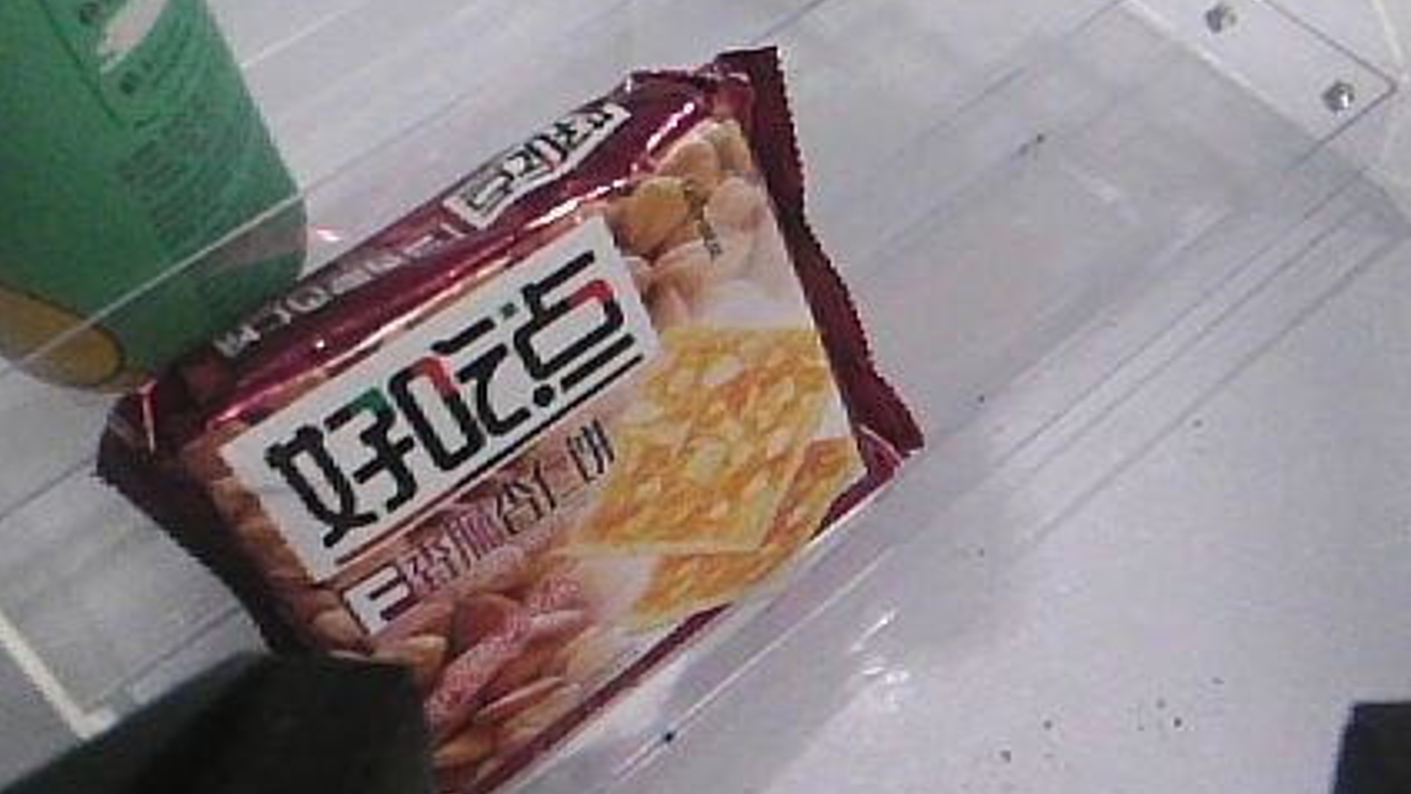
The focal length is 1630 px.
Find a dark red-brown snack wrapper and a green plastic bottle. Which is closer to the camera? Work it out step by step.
Dark red-brown snack wrapper: at (492, 458), depth ≈ 31.5 cm
Green plastic bottle: at (48, 115), depth ≈ 26.5 cm
Comparison: 26.5 < 31.5
Closer: green plastic bottle
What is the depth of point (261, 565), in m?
0.299
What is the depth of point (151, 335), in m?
0.302
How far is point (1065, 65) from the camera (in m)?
0.500
